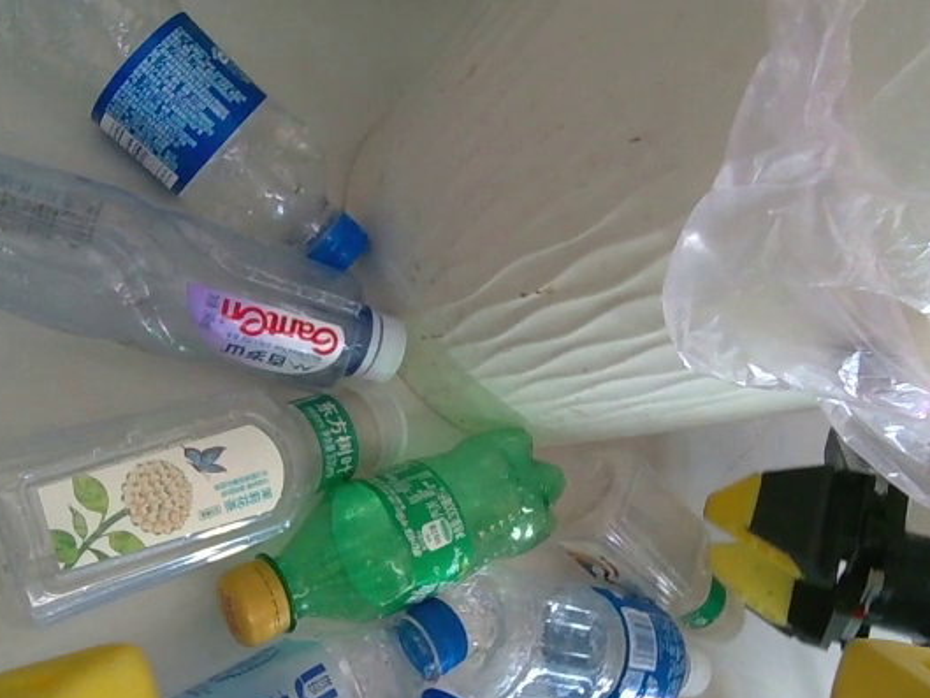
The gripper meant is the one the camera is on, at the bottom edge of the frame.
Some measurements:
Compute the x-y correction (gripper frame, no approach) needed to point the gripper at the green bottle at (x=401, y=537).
3.4 cm to the left / 8.7 cm down.
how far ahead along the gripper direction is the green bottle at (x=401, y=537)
15.5 cm.
